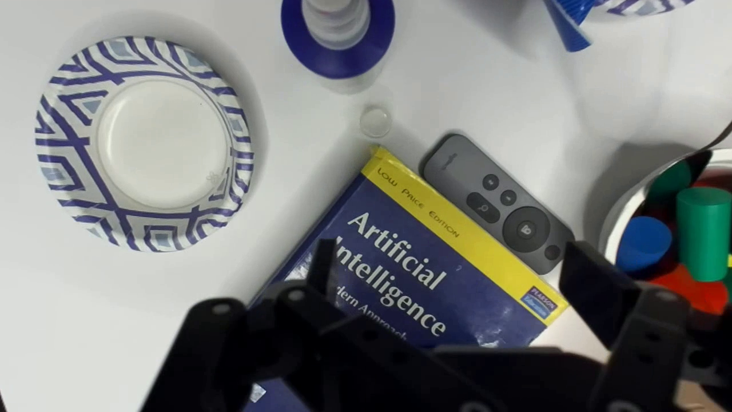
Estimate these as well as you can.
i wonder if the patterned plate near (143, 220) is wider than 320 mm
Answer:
No
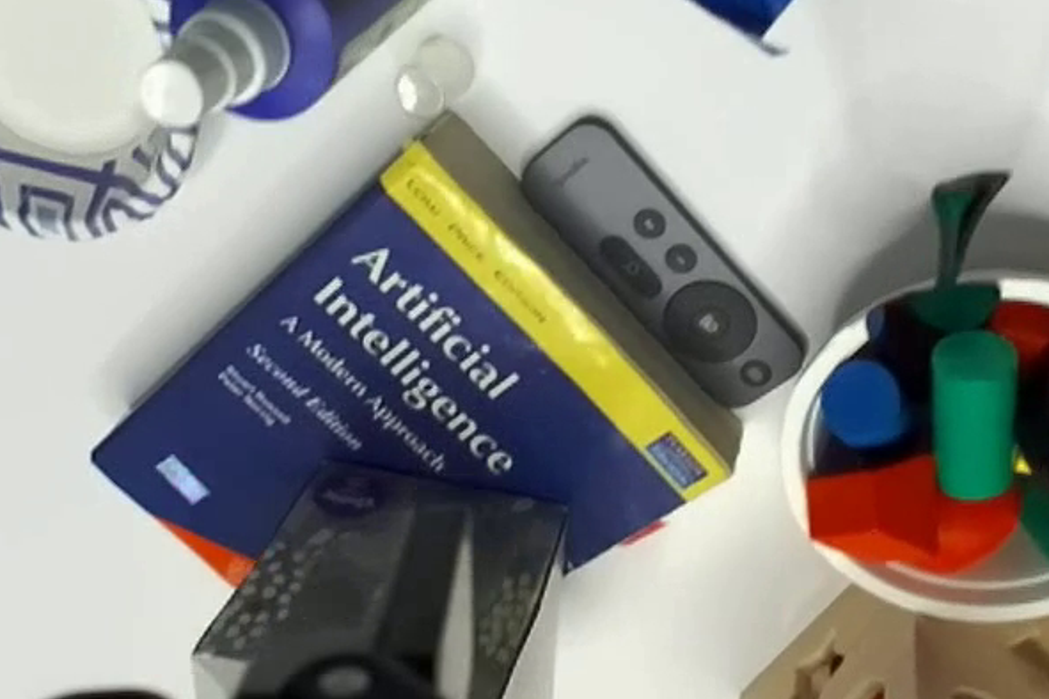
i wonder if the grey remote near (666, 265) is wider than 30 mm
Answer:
Yes
